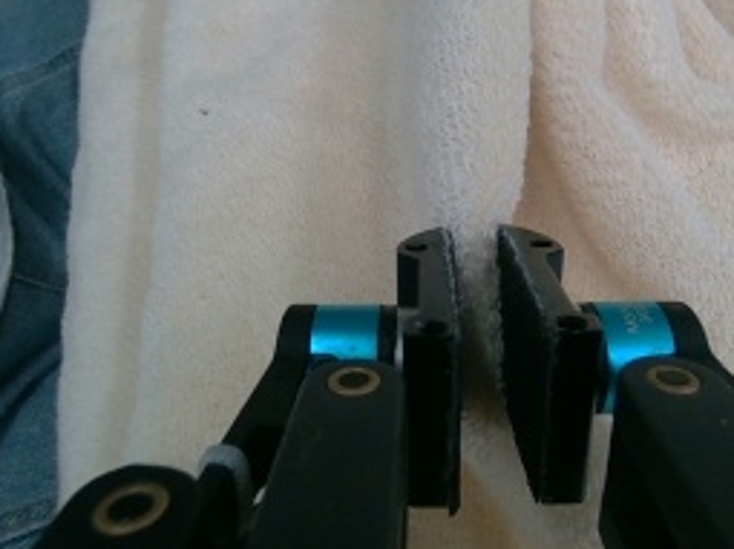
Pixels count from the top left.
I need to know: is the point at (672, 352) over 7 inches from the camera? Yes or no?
no
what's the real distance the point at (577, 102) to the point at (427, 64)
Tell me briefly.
I'd say 1.6 inches.
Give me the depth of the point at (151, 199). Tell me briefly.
7.2 inches or so.
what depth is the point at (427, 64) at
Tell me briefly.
Depth: 5.7 inches.
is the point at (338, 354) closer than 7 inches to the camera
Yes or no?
yes
